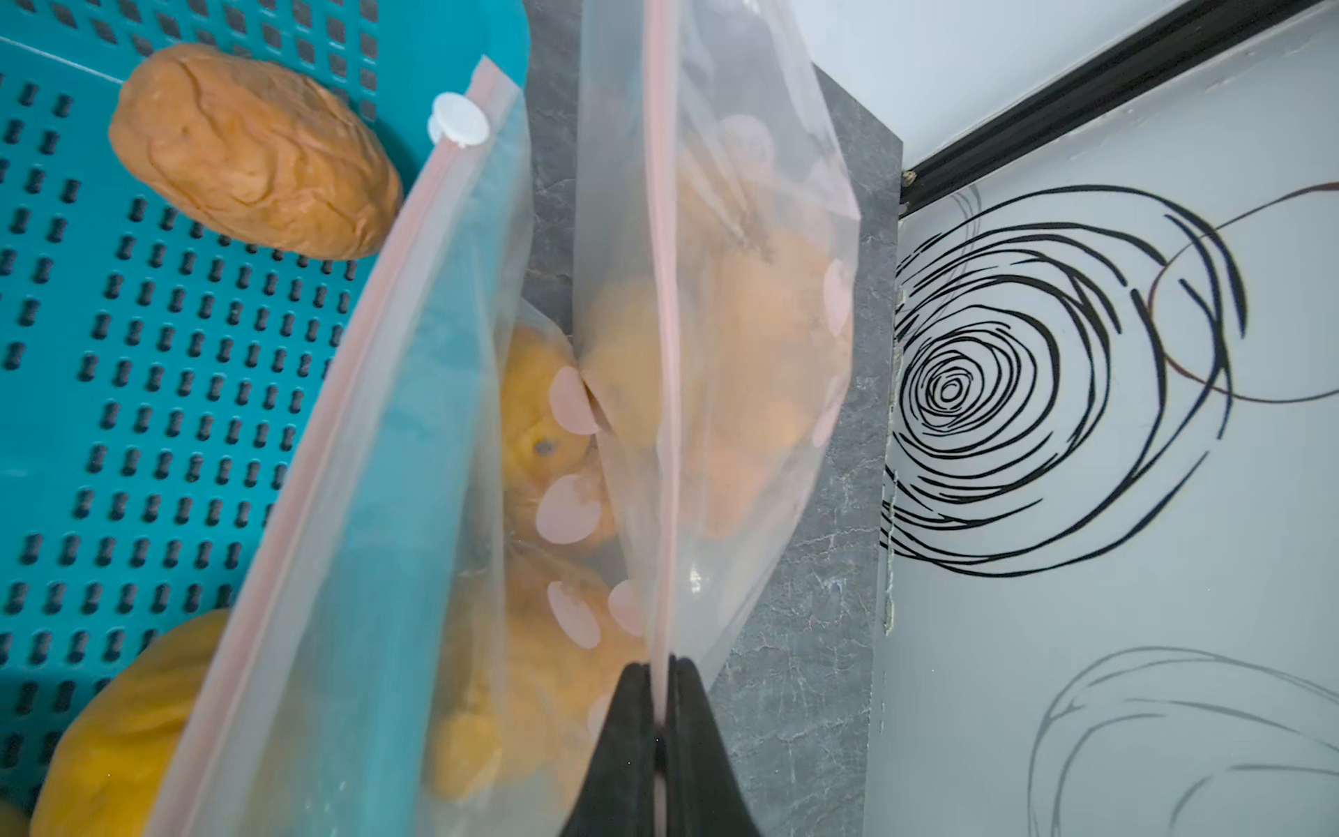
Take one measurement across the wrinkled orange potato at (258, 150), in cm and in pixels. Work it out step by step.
Real size ≈ 6.3 cm
Opposite edges: (226, 234), (290, 71)
Size in the image = √((290 − 226)² + (234 − 71)²) = 175 px
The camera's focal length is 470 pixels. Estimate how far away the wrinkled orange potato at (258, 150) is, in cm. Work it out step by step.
Depth = focal length × real size ÷ size in the image = 470 × 6.3 ÷ 175 = 16.9 cm
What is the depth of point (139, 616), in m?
0.170
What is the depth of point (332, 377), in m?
0.099
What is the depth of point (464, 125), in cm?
13.9
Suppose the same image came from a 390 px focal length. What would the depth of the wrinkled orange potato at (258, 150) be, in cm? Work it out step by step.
Depth = focal length × real size ÷ size in the image = 390 × 6.3 ÷ 175 = 14.0 cm
